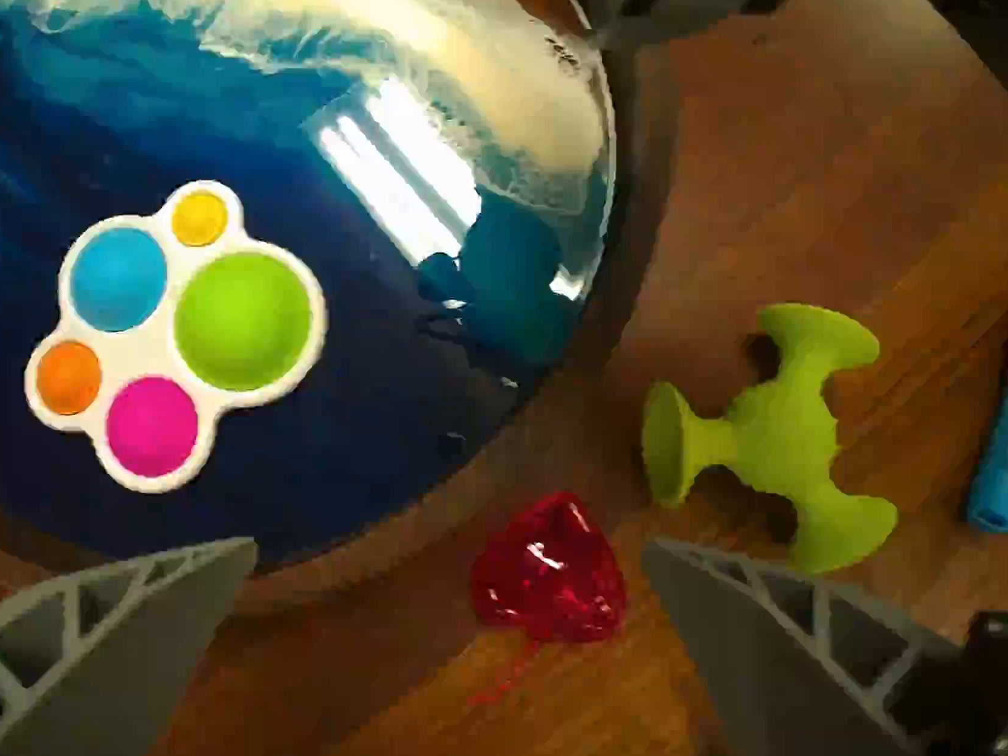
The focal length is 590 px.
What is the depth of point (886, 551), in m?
0.256
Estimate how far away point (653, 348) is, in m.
0.268
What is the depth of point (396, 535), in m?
0.212
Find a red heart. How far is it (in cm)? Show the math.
Pixel: (546, 576)
Endpoints: (485, 622), (610, 546)
Size in pixels = √((610 - 485)² + (622 - 546)²) = 146 px
Real size ≈ 6.0 cm
Depth = focal length × real size / size in pixels = 590 × 6.0 / 146 = 24.2 cm
